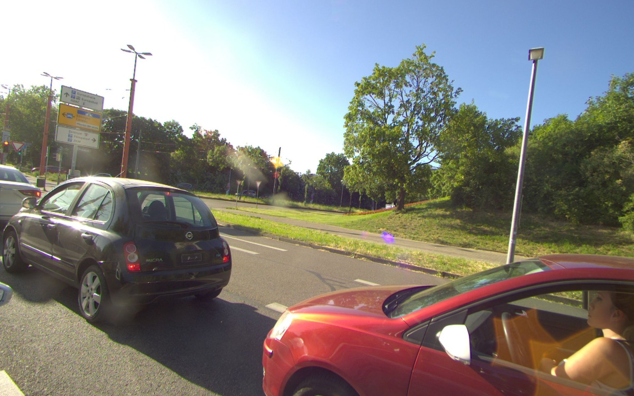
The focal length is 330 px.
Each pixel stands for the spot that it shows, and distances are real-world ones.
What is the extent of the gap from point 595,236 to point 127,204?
19.2 metres

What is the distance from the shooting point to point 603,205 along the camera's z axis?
53.7 feet

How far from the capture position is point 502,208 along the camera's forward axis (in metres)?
20.0

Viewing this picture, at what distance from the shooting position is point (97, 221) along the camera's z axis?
3.60m

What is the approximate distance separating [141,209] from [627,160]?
21.7 metres

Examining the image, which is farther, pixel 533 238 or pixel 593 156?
pixel 593 156

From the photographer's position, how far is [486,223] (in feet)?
60.6

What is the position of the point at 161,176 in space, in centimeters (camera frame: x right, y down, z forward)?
(-3322, -629, 6889)

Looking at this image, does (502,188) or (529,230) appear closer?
(529,230)

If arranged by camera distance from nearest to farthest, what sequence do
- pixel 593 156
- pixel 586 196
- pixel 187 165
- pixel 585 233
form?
pixel 585 233, pixel 586 196, pixel 593 156, pixel 187 165

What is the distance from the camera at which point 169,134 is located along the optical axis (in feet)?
233

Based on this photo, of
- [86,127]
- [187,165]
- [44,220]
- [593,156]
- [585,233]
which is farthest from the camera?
[187,165]

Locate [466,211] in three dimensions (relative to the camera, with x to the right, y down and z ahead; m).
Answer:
(9.51, 0.26, 20.98)

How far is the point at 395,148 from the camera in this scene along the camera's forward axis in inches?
973

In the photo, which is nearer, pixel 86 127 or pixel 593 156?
pixel 593 156

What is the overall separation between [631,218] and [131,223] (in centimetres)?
1958

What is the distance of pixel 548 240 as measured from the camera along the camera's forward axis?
619 inches

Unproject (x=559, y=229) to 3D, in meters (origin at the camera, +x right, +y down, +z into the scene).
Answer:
(12.18, 1.08, 16.44)

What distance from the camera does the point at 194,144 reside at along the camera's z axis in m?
73.8

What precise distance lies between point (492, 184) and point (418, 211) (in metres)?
5.07

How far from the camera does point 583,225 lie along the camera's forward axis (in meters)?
16.6

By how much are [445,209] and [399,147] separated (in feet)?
16.9

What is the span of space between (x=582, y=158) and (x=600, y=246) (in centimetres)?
728
